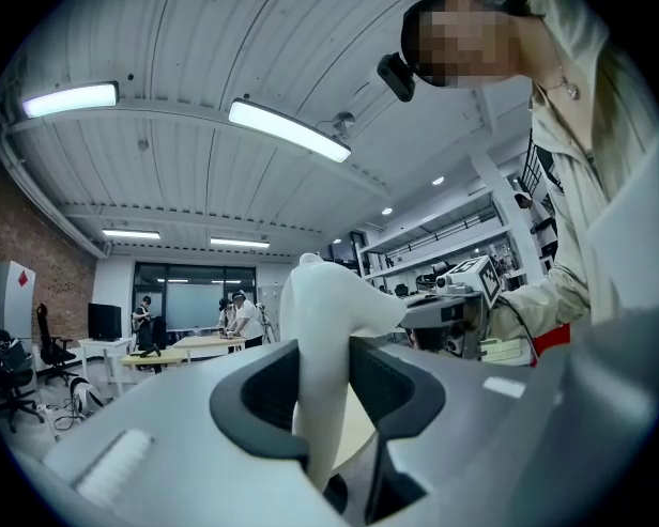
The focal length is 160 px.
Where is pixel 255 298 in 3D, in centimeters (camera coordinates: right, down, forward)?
(-231.6, 110.3, 473.3)

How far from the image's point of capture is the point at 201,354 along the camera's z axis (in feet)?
10.865

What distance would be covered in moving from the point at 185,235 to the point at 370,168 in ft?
13.498

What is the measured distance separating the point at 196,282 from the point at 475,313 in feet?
18.016

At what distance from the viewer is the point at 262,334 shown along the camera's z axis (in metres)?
2.477

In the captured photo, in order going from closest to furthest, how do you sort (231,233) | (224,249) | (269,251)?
(231,233) < (224,249) < (269,251)

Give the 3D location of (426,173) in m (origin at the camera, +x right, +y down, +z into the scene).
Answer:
(1.716, -1.598, 2.409)

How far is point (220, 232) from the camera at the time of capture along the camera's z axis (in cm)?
325.0

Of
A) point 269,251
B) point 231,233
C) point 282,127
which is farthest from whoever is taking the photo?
point 269,251

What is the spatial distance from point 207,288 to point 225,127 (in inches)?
173.88

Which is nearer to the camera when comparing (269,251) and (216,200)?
(216,200)

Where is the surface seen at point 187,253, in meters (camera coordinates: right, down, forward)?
(-3.871, -0.264, 3.599)

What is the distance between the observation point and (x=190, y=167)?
1.517 metres

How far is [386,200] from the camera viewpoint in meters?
3.039

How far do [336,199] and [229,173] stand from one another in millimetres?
1805

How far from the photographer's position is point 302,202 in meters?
2.813

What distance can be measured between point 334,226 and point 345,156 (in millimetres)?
2338

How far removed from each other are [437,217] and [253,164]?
8.028 ft

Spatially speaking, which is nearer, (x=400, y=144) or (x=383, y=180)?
(x=400, y=144)

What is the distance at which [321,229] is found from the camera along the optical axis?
13.006 ft

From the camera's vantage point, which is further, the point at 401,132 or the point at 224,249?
the point at 224,249

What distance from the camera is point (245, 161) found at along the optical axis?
5.653 ft

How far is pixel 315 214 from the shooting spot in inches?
128.47
